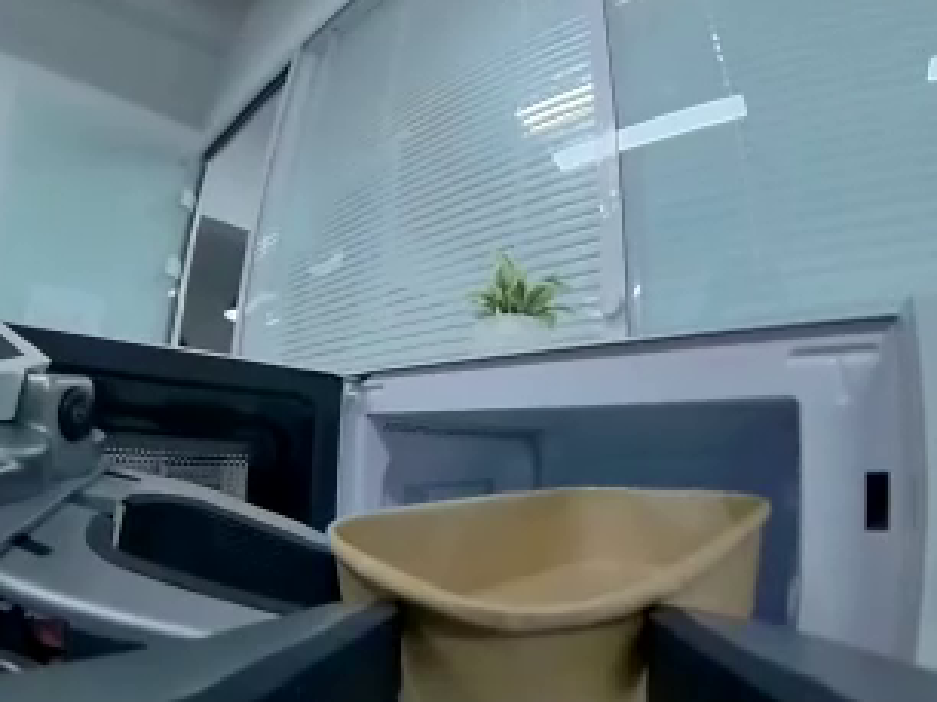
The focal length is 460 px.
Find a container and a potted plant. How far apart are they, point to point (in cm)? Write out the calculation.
Container: at (473, 577), depth ≈ 15.2 cm
Potted plant: at (519, 311), depth ≈ 34.4 cm
Difference in the image plane ≈ 12.2 cm
Depth difference = 34.4 - 15.2 = 19.2 cm
Total distance = √(difference in the image plane² + depth difference²) = √(12.2² + 19.2²) = 22.7 cm
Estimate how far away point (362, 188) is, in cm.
94.4
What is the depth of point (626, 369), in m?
0.223
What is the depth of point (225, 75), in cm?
183.5
